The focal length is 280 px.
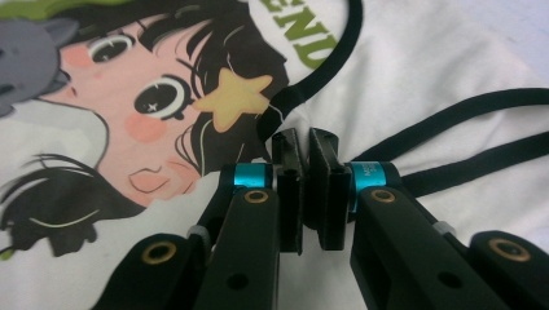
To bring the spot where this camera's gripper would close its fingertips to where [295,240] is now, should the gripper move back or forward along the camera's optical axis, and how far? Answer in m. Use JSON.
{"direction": "back", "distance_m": 0.031}

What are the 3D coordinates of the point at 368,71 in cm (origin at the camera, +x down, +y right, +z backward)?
(-4.2, 4.8, -14.2)

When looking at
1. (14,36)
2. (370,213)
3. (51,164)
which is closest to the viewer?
(370,213)

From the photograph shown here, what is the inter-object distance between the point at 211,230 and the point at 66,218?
0.218 feet

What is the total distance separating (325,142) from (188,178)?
0.183 ft

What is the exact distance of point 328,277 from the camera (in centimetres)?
9.5

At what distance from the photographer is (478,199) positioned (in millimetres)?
110

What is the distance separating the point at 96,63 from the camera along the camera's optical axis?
139mm

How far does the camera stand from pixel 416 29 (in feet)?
0.527

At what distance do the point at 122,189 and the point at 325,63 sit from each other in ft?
0.361

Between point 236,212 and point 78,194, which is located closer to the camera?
point 236,212

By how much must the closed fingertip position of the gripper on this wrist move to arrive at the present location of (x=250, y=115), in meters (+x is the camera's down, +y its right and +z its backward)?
(-0.024, -0.019, -0.014)

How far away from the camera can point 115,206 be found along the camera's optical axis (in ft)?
0.342

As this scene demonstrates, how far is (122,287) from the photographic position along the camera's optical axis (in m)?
0.048

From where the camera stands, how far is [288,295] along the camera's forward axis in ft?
0.301

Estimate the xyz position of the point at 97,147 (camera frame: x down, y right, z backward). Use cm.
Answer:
(-0.3, -7.3, -11.6)

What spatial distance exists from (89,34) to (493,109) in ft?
0.679

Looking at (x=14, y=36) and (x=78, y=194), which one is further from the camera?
(x=14, y=36)

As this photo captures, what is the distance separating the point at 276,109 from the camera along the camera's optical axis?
123 millimetres

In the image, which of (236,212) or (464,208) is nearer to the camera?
(236,212)

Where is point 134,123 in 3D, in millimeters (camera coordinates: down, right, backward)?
(-14, -61, -122)

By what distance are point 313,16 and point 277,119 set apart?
8.4 cm

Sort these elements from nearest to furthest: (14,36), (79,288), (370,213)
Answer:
(370,213)
(79,288)
(14,36)

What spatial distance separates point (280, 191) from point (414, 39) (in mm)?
133

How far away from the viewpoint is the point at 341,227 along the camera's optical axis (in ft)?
0.263

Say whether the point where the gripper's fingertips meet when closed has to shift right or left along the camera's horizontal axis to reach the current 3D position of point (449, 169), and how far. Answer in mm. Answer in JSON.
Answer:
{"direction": "right", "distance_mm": 63}

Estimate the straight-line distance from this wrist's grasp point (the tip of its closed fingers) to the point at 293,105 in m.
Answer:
0.030
